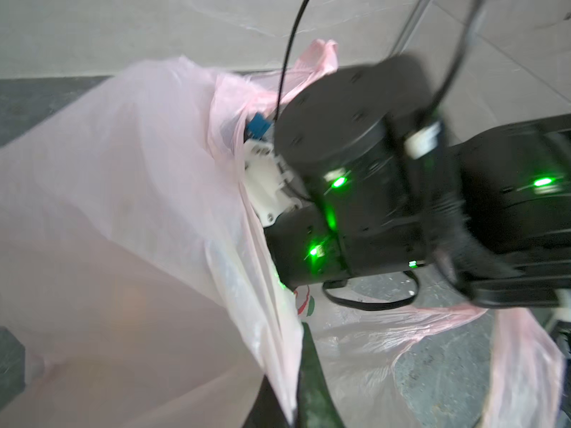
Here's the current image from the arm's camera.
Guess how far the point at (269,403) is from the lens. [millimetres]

The camera is 66 millimetres from the point at (269,403).

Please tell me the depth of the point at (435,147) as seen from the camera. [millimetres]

Approximately 88 millimetres.

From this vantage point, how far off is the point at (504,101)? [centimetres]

Close to 60.6 centimetres.

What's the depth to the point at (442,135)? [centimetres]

It's roughly 8.5 centimetres from the lens.

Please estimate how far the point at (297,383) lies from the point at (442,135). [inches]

They're about 3.6 inches apart.

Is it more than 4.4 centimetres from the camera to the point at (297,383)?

yes

